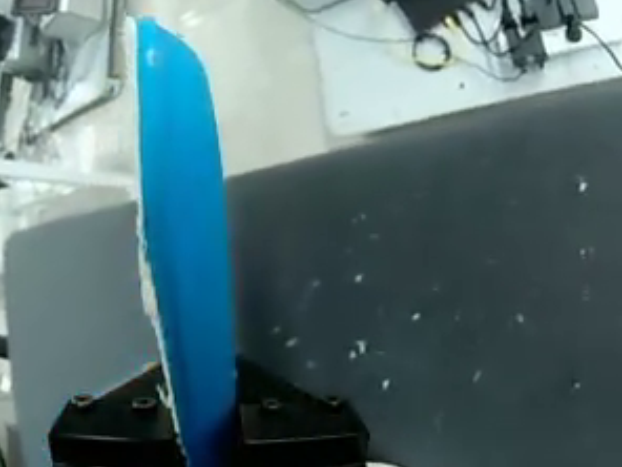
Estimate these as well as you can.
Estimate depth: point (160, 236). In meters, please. Maybe 0.071 meters.
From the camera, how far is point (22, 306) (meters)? Roughly 0.497 meters from the viewpoint.
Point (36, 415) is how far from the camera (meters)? It's 0.478 meters away.
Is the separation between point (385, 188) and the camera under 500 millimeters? yes
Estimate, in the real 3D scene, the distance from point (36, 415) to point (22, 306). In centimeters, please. Just about 15.5 centimeters.
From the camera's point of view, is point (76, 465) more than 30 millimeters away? yes
